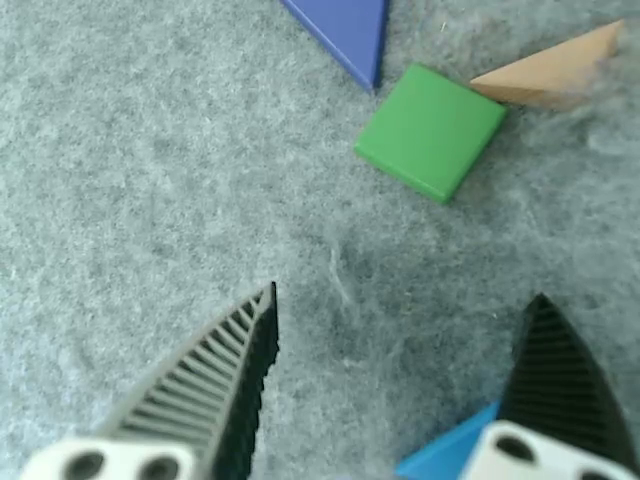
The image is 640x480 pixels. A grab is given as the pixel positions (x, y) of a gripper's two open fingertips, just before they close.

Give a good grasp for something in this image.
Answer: [[405, 207], [617, 16]]

